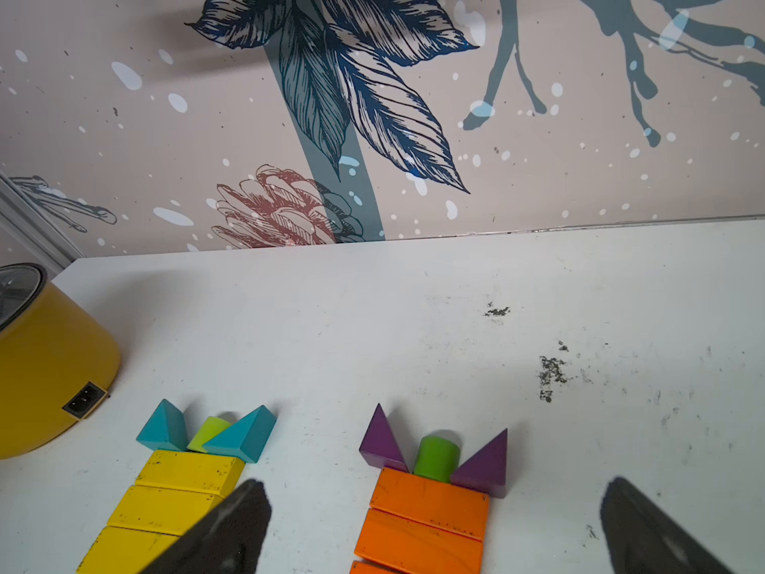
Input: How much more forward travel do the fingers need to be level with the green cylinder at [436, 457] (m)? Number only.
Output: 0.134
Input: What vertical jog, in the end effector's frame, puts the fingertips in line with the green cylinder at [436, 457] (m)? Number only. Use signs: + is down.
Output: 0.142
